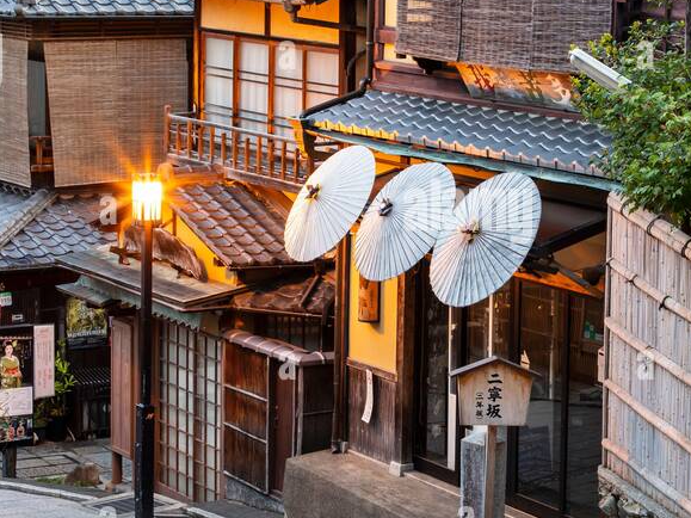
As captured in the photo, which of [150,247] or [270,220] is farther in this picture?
[270,220]

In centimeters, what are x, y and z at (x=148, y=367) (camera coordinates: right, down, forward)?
(-249, 137, 2125)

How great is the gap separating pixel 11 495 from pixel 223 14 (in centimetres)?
863

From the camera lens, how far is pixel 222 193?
25872 millimetres

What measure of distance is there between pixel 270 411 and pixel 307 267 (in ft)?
7.44

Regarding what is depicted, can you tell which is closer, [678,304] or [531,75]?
[678,304]

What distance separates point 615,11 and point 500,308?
375 centimetres

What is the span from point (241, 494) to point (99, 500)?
205 centimetres

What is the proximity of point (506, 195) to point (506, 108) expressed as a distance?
3.72 meters

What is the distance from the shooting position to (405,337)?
2101 centimetres

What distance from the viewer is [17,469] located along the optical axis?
27387 mm

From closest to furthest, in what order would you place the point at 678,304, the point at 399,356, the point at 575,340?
the point at 678,304 < the point at 575,340 < the point at 399,356

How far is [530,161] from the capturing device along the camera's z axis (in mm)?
17393

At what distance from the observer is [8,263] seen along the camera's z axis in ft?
92.1

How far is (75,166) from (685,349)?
758 inches

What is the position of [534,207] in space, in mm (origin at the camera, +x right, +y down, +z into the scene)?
(1832, -505, 16036)

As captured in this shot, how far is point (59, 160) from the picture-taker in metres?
29.6

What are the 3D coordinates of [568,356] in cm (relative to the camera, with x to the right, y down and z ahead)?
(245, 107, 1807)

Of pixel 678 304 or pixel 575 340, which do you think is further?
pixel 575 340

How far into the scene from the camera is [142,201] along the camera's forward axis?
20.9 m

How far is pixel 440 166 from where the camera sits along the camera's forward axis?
17.7 m

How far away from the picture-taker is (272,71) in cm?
2631

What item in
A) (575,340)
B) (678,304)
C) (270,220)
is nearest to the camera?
(678,304)
